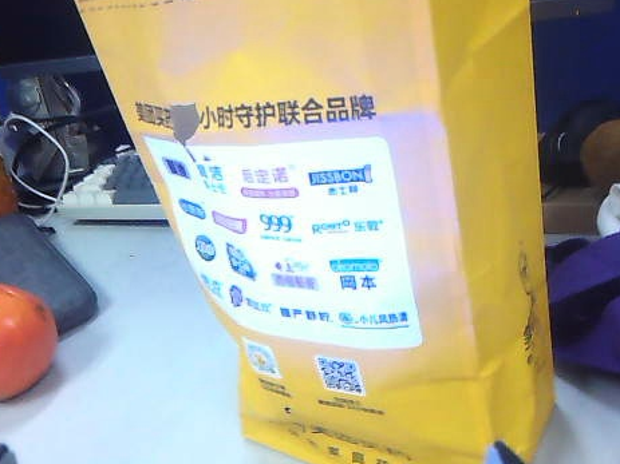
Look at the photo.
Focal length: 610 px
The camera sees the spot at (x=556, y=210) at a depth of 50.7 cm.
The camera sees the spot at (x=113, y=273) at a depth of 58.6 cm.
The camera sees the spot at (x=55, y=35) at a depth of 63.0 cm.
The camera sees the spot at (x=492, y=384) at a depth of 24.3 cm.
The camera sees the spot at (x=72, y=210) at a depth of 69.1 cm.
